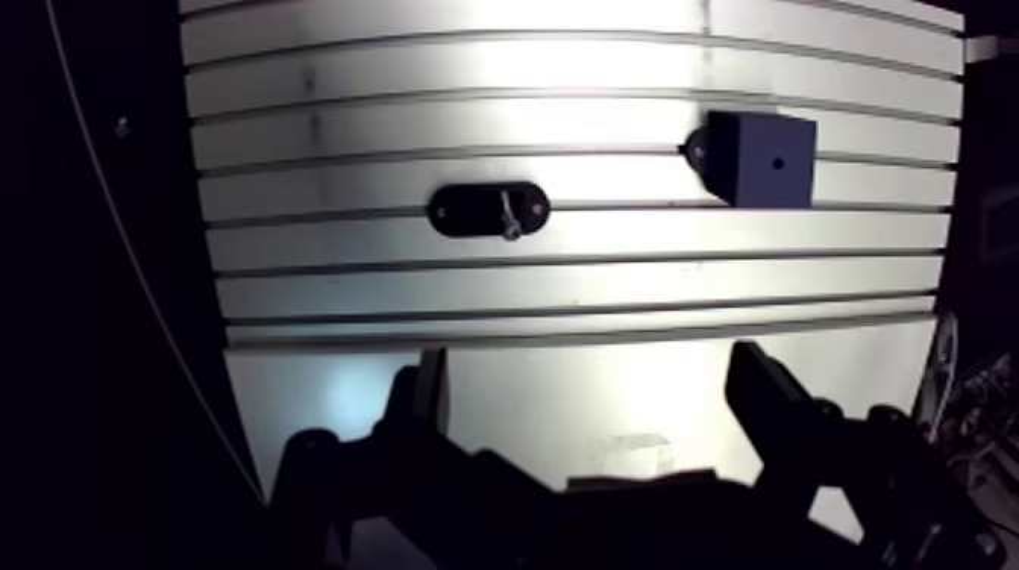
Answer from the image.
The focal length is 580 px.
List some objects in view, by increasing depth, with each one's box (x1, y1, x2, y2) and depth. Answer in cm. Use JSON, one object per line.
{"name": "dark blue box", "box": [704, 111, 816, 209], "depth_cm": 41.9}
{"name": "black oval plate", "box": [426, 182, 550, 238], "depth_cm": 48.9}

